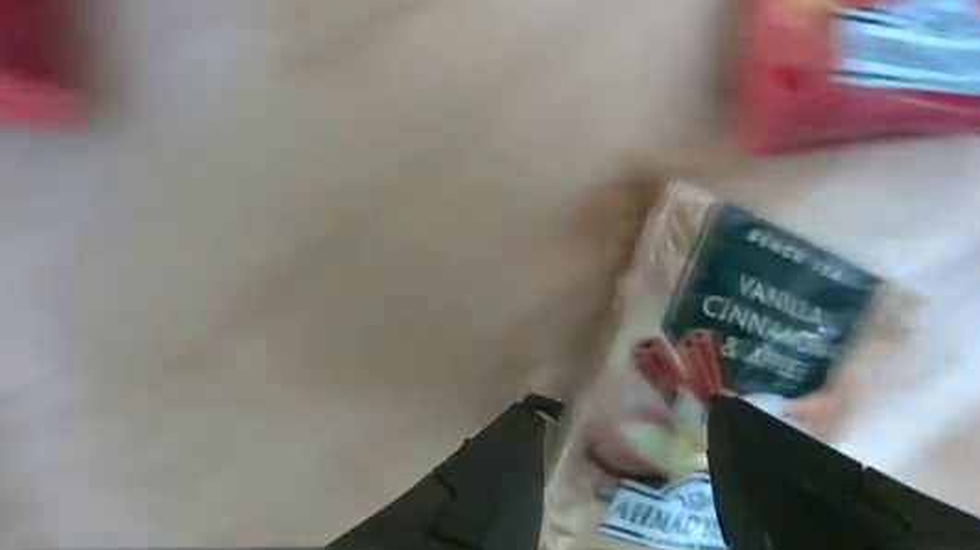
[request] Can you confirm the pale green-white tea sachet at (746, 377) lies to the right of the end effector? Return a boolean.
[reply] true
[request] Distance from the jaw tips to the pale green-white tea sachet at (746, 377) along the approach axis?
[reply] 0.8 cm
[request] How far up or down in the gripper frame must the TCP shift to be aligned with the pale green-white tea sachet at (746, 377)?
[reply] 0.3 cm up
